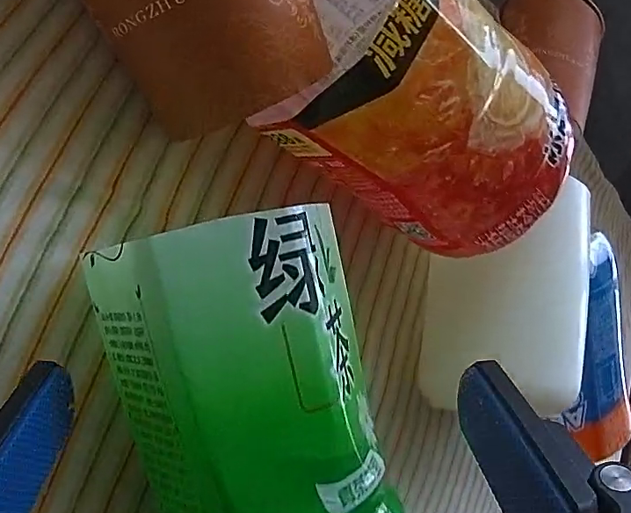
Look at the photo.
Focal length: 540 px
<question>What's the camera's distance to point <305, 83>?</question>
<answer>~13.0 cm.</answer>
<question>From where the camera sits, does point <198, 460> lie nearer than point <88, 359>? Answer yes or no.</question>
<answer>Yes.</answer>
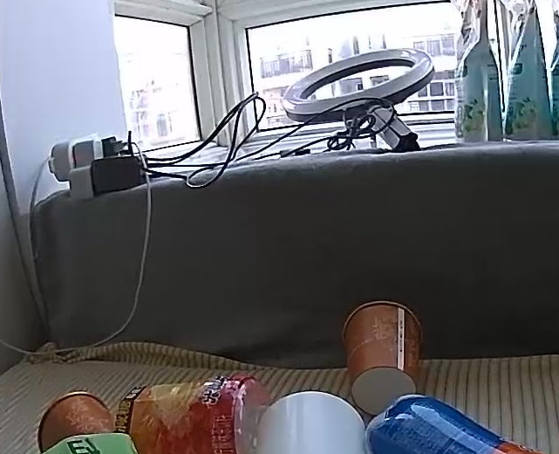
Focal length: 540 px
<question>What's the camera's distance to point <145, 75>?</question>
<answer>~117.2 cm.</answer>
<question>From where the camera sits, does point <38, 260> lie nearer than point <390, 33>? Answer yes or no.</question>
<answer>Yes.</answer>
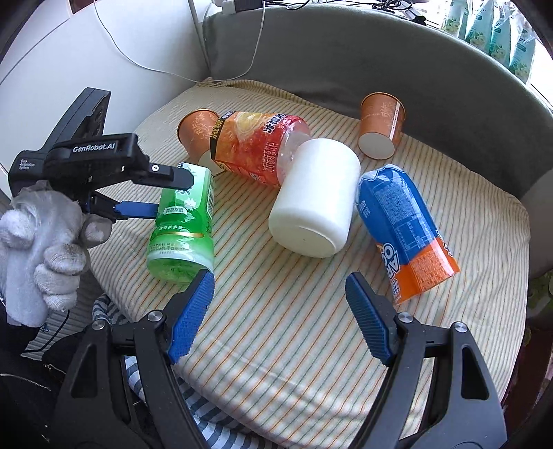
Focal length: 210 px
<question>What's the camera's distance to point <112, 181>?</question>
<answer>~12.9 cm.</answer>
<question>From where the camera sits, does point <327, 156> lie nearer than point <229, 207>? Answer yes or no.</question>
<answer>Yes.</answer>
